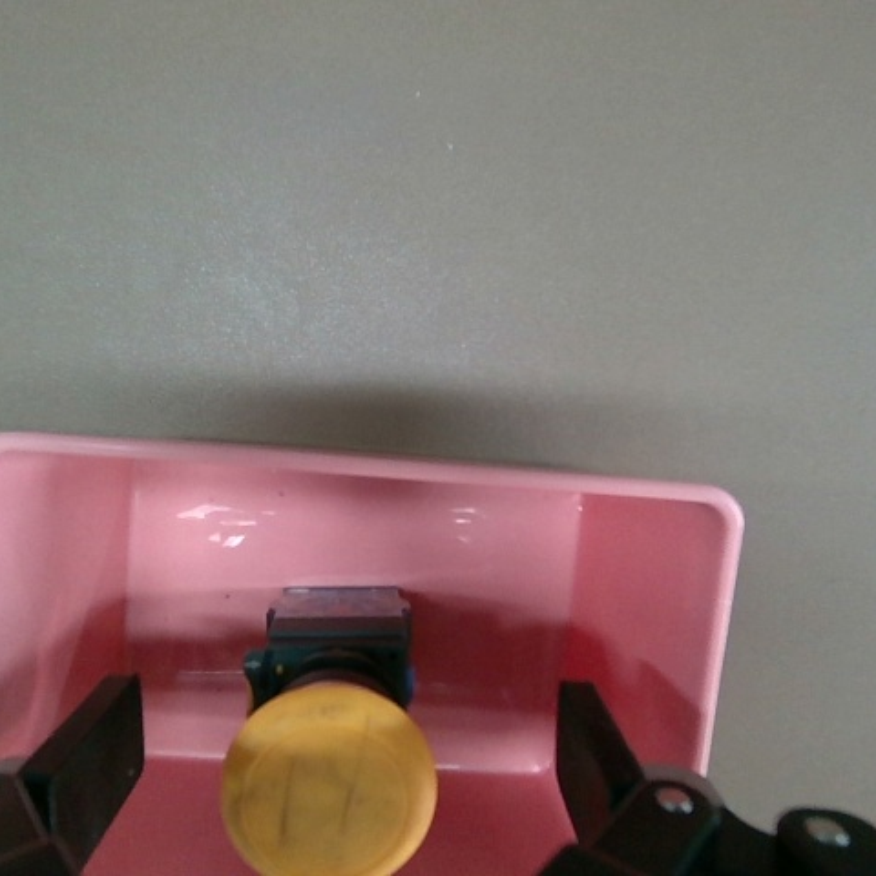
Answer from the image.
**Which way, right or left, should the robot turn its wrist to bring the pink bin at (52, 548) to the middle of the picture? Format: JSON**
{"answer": "left"}

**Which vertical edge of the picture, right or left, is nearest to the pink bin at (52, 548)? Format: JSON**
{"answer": "left"}

